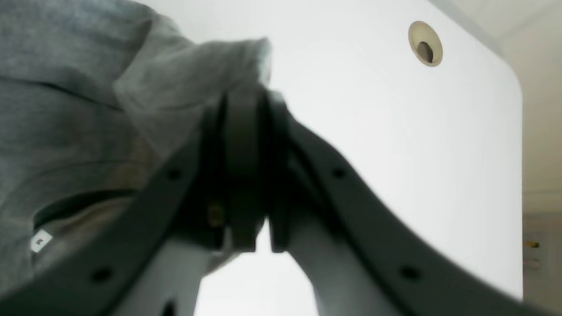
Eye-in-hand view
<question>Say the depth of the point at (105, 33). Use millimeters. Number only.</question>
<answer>283</answer>
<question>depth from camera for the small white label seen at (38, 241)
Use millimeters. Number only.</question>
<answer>245</answer>
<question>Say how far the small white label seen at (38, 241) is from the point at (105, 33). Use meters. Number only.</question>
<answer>0.158</answer>
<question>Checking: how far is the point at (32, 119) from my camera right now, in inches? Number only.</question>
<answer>9.7</answer>
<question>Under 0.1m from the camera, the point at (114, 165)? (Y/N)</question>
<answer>N</answer>
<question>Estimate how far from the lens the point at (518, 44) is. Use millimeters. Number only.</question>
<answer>614</answer>
